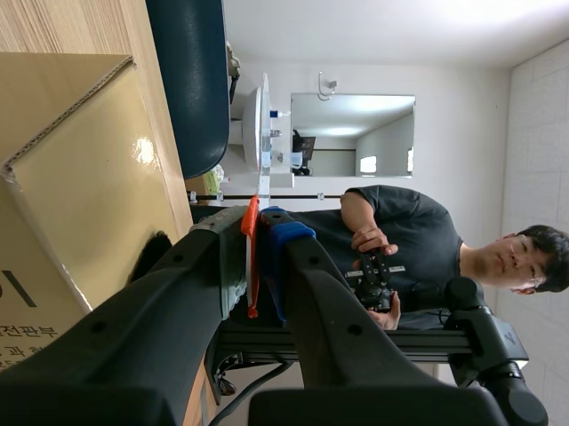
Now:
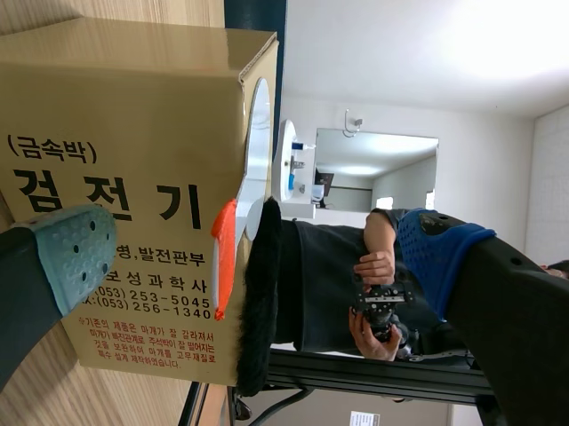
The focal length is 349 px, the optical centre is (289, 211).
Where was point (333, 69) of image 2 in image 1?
[302, 30]
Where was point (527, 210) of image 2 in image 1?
[505, 163]
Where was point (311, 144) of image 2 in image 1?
[286, 110]
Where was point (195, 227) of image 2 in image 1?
[30, 306]
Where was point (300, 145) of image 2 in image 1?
[275, 113]
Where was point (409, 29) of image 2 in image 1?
out of view
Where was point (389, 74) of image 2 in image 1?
[360, 31]
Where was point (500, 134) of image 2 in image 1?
[476, 87]
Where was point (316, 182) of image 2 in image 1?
[295, 149]
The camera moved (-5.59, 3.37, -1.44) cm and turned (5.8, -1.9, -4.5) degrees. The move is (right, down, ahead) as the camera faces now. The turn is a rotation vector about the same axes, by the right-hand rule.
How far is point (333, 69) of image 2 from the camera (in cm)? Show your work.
Match in image 1: (302, 30)
Lens distortion: small
Without the rotation = (302, 30) rotated by (-5.8, 1.9, 4.5) degrees = (325, 74)
Disparity in x = 325 − 333 = -8 px, too small to triangulate
Estimated depth ≈ 221.9 cm
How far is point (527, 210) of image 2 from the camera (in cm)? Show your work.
Match in image 1: (505, 163)
Lens distortion: small
Without the rotation = (505, 163) rotated by (-5.8, 1.9, 4.5) degrees = (522, 216)
Disparity in y = 216 − 210 = 6 px, too small to triangulate
Estimated depth ≈ 259.3 cm
